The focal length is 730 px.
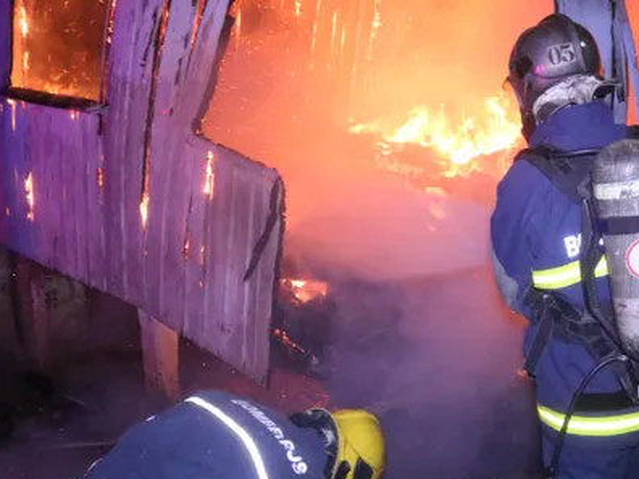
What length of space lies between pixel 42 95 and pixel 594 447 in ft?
17.9

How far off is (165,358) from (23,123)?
250 cm

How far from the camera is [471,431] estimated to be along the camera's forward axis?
570 centimetres

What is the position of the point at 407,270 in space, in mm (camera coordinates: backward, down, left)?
(-7747, 330, -951)

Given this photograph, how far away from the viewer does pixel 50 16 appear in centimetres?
691

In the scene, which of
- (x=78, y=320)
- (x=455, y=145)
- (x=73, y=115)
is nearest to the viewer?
(x=73, y=115)

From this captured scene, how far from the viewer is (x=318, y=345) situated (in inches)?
270

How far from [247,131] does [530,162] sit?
236 inches

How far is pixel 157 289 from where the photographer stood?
582 centimetres

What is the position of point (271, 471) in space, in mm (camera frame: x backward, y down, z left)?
(-2322, 739, 149)

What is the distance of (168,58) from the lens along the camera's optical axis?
5.23m

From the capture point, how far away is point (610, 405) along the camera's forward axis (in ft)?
10.3

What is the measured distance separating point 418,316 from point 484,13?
239 inches

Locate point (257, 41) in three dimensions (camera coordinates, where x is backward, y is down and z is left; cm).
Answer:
(-873, -236, 73)

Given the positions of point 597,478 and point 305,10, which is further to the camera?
point 305,10

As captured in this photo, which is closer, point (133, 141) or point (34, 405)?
point (133, 141)

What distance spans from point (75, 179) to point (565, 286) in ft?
14.9

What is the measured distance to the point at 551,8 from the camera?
10695mm

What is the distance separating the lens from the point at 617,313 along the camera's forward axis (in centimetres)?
285

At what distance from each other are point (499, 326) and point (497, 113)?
539 cm

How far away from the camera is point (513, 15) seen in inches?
442

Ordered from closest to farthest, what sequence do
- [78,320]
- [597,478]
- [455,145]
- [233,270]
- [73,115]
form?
[597,478]
[233,270]
[73,115]
[78,320]
[455,145]

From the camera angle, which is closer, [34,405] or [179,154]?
[179,154]
